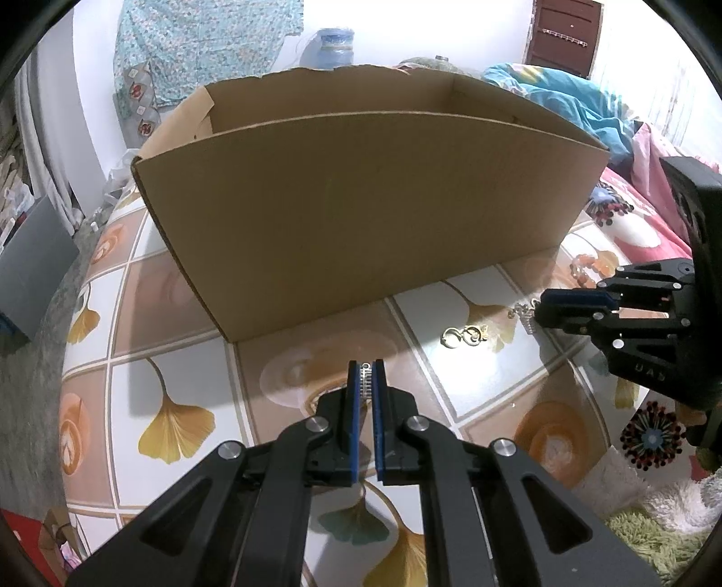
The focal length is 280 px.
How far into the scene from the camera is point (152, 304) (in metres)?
0.16

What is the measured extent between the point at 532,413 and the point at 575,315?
74 mm

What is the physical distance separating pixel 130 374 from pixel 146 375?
0.049ft

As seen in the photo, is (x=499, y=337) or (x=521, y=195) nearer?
(x=521, y=195)

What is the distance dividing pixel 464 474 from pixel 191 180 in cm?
11.7

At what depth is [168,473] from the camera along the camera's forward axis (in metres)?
0.10

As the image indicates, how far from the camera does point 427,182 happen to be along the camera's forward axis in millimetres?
105

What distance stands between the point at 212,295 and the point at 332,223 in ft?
0.21

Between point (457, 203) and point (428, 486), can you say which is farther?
point (457, 203)

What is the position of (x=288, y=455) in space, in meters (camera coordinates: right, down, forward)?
(-0.021, 0.043, 0.070)

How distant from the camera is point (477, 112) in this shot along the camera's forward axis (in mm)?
247

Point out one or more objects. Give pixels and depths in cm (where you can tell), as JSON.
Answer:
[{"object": "table", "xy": [181, 352], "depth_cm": 14.2}, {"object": "large open cardboard box", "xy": [361, 203], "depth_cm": 10.4}, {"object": "small silver rhinestone earring", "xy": [367, 379]}]

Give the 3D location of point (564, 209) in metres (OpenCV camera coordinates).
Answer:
(0.160, -0.075, 0.166)

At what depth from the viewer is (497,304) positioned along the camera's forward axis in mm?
175

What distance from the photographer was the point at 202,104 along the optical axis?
155 millimetres

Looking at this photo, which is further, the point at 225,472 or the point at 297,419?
the point at 297,419

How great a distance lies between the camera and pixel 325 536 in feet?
0.31

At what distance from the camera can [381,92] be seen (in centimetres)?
23.8
